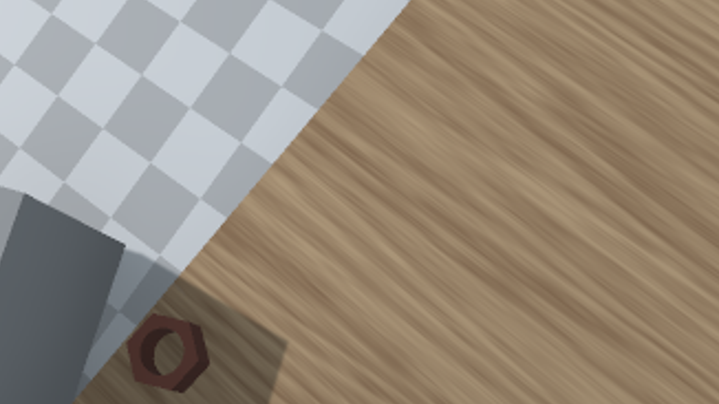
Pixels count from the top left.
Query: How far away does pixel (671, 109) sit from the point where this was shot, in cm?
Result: I'd say 18.9 cm.
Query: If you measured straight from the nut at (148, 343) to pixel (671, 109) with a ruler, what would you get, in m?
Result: Looks like 0.102 m.
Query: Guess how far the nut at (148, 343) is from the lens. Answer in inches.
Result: Depth: 7.6 in.
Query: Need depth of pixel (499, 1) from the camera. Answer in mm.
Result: I'd estimate 200 mm.
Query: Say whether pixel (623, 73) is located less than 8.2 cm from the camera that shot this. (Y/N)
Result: N.
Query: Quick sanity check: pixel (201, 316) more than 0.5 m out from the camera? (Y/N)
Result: N.
